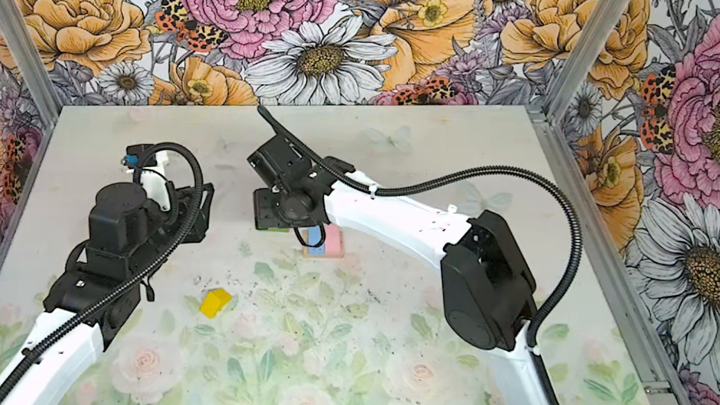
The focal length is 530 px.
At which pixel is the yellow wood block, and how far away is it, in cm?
(218, 299), 91.9 cm
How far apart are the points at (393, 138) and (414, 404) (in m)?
0.558
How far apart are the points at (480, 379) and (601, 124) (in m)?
0.614
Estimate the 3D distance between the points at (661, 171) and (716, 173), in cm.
12.1
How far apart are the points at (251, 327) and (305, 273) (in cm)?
13.8
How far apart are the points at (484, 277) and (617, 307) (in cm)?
58.2
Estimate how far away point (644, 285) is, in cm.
98.9
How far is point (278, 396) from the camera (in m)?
0.833
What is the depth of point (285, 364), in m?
0.863
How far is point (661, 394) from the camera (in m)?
0.865
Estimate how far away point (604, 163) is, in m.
1.110
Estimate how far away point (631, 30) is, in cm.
101.9
